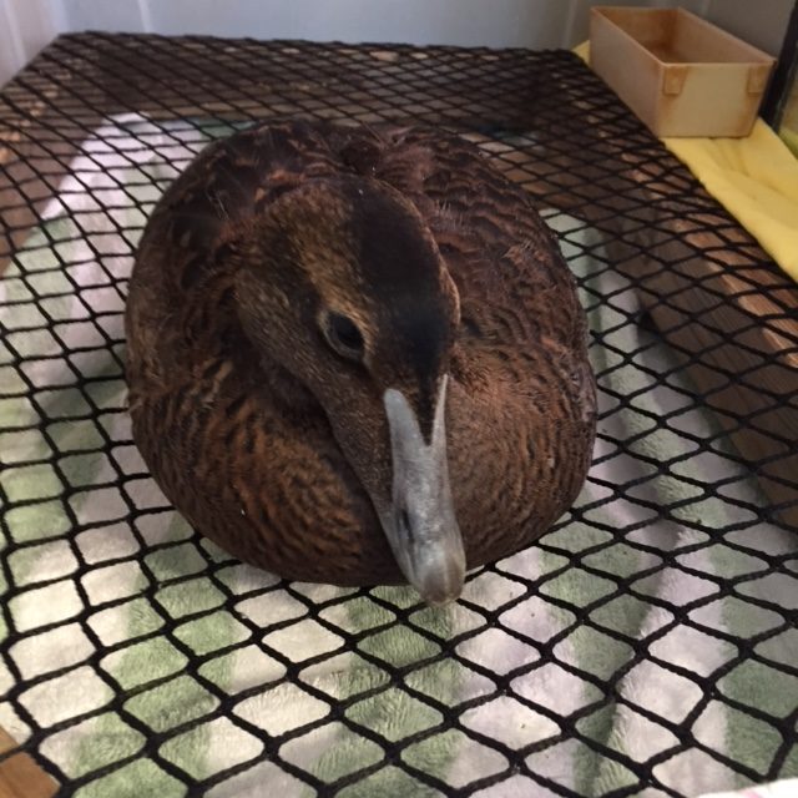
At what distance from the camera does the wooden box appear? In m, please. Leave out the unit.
0.968
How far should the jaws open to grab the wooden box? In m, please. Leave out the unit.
0.088
